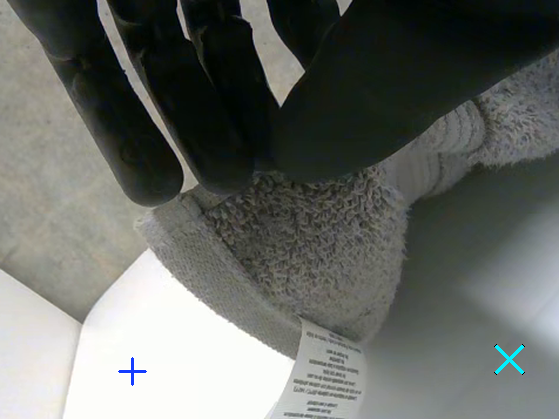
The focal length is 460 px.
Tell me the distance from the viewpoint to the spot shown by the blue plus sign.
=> Depth: 16.9 in.
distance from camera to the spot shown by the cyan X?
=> It's 6.6 in away.
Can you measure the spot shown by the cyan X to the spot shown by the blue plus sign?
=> Somewhere around 14.0 in.
